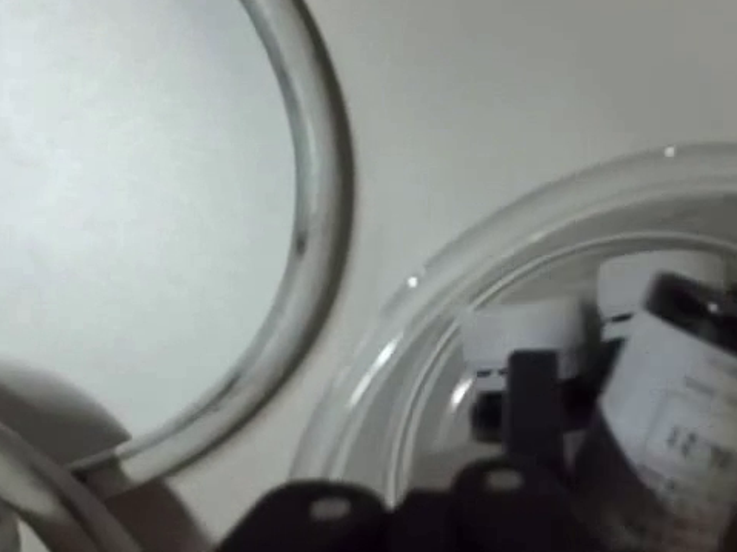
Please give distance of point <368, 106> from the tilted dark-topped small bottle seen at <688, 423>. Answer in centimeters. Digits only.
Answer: 9.1
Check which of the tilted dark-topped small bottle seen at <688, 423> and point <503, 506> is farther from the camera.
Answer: tilted dark-topped small bottle seen at <688, 423>
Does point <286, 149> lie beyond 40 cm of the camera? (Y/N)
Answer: N
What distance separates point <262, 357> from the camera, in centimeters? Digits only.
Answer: 20.8
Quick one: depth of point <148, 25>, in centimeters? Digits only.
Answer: 21.5
